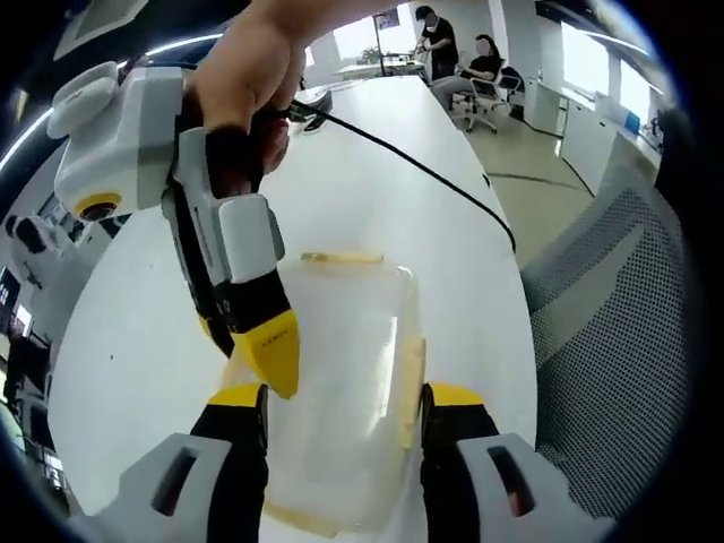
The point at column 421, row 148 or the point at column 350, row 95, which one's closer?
point at column 421, row 148
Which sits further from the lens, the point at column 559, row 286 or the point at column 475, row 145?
point at column 475, row 145
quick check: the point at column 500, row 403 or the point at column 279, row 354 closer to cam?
point at column 279, row 354
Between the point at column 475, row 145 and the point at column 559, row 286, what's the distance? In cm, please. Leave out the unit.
231.3
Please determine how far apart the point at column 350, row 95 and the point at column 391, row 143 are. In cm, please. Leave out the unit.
69.9
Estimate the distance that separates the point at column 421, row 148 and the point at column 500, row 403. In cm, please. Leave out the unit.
44.2
